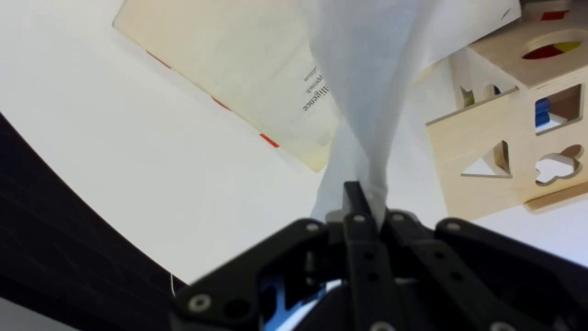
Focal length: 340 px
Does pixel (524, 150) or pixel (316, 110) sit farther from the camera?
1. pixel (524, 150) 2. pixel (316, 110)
2.
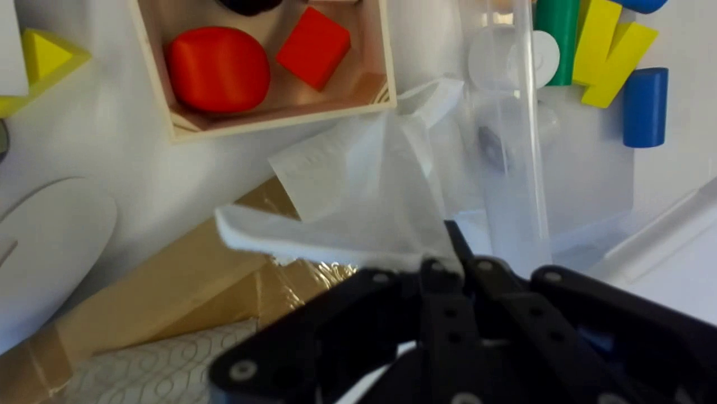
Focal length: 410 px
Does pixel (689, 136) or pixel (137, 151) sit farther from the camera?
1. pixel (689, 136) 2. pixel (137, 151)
1.
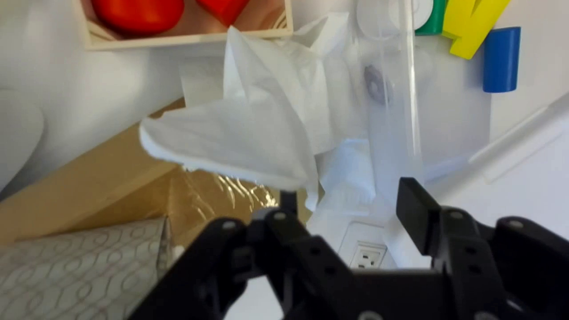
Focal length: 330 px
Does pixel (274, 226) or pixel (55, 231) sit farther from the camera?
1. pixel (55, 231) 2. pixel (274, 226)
1.
